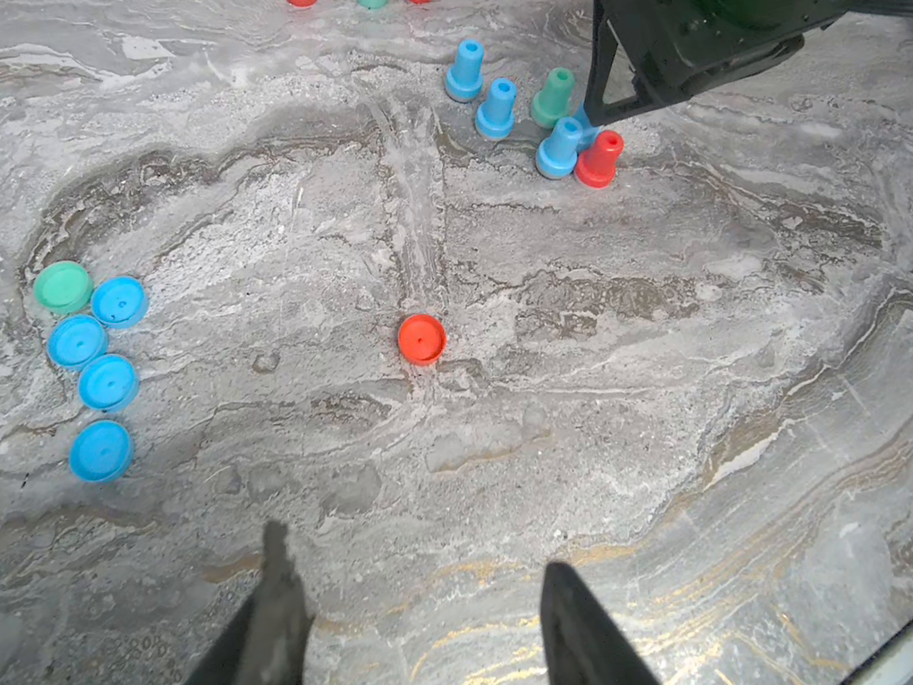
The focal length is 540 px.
Operator: A person facing toward the camera: which side of the blue cap @ (104, 445) is the green cap @ (549, 107) on for them, right or left?
Robot: left
Operator: If the photo were flipped upside down, which of the green cap @ (549, 107) or the blue cap @ (104, 445) would end up nearer the bottom edge?
Robot: the green cap
Operator: To carry something from the blue cap @ (104, 445) over to the green cap @ (549, 107), which direction in the camera image does the arm travel, left or right?
Robot: right
